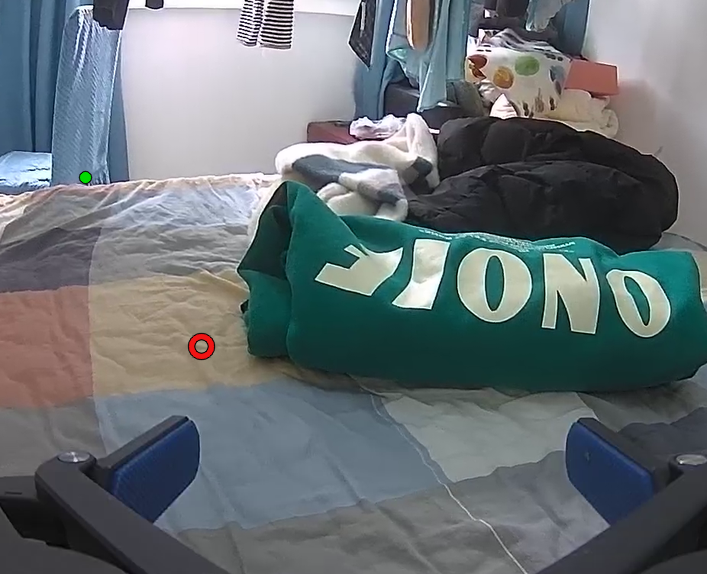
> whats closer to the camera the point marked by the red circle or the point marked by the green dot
The point marked by the red circle
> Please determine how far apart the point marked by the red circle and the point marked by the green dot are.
52.2 inches
